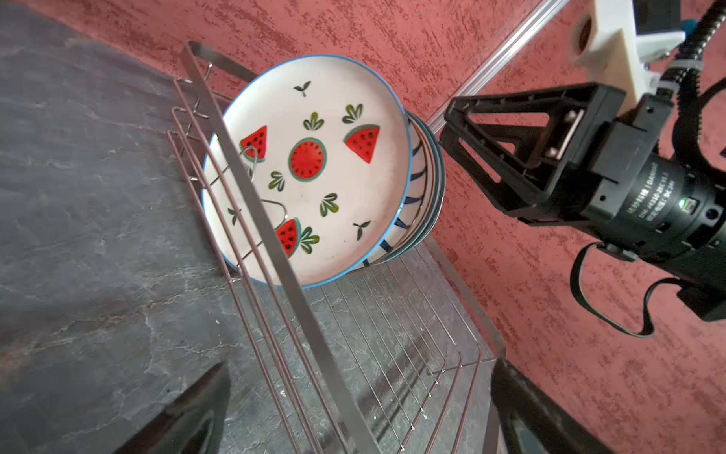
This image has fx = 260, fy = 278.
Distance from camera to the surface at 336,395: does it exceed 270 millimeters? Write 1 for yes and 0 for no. 0
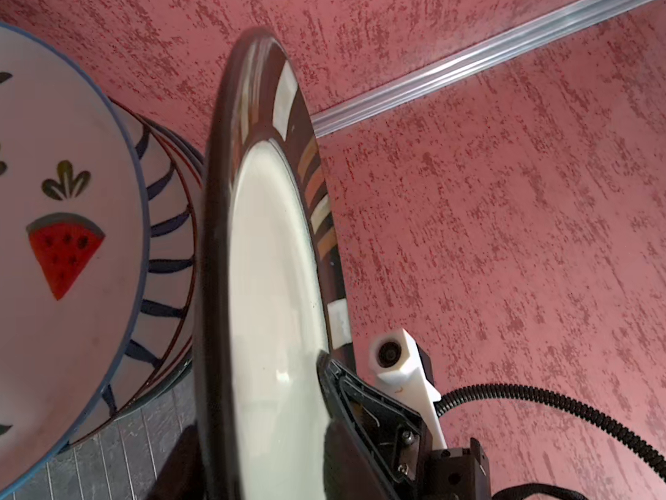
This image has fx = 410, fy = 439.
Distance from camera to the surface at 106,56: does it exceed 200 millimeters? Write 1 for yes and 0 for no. 1
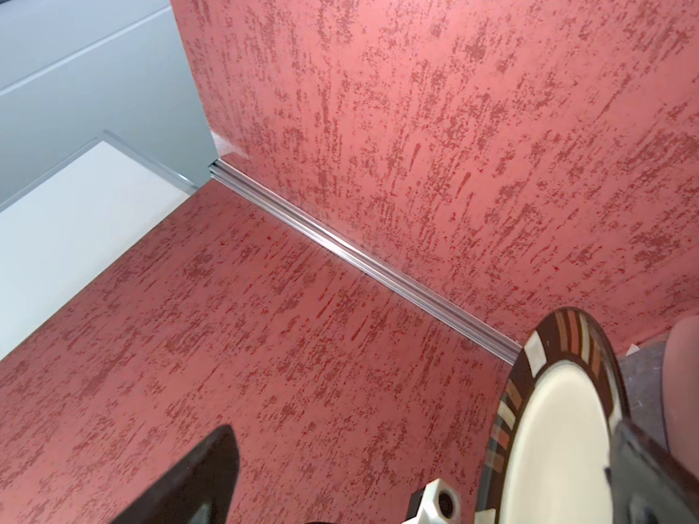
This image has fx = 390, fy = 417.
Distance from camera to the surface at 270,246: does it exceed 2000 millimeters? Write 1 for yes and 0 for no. 0
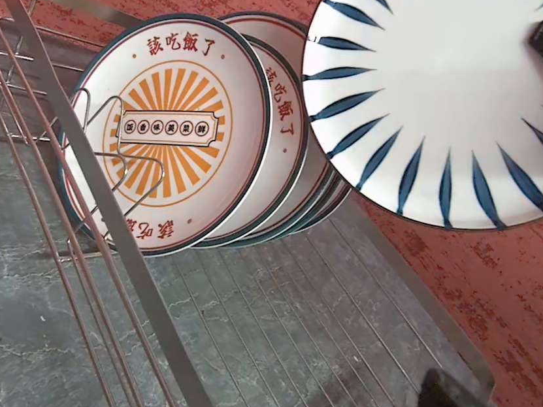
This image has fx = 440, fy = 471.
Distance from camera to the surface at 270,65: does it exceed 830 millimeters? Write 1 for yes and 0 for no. 0
